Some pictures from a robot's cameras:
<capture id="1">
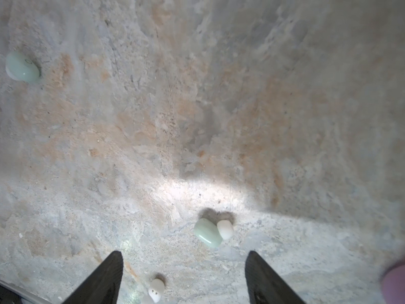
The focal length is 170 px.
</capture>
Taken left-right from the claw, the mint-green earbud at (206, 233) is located 0.8 inches to the right.
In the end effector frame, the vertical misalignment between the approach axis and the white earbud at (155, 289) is 3.4 inches down.
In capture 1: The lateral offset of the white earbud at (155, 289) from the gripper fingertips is 0.9 inches to the left.
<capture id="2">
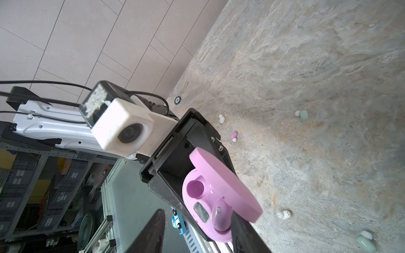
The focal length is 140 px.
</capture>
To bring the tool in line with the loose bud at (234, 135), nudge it right.
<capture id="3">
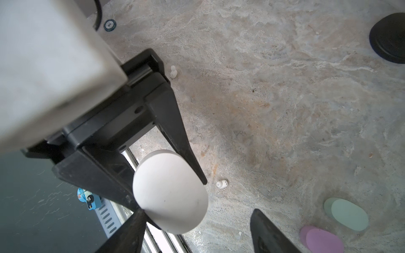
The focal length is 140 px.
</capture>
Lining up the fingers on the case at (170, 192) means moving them 0.6 inches to the left and 0.6 inches up.
